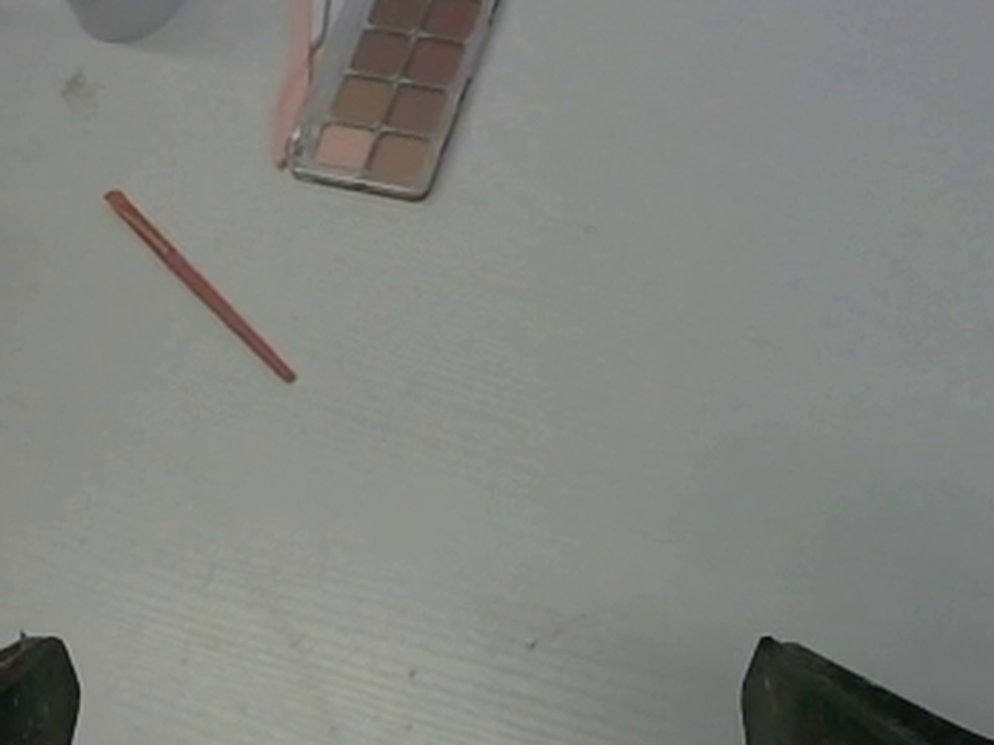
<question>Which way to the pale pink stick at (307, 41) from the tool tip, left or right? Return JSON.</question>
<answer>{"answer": "left"}</answer>
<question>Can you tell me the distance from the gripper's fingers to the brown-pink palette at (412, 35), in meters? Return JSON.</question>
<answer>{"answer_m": 0.32}</answer>
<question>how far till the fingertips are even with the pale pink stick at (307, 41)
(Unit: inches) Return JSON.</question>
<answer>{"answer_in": 13}</answer>
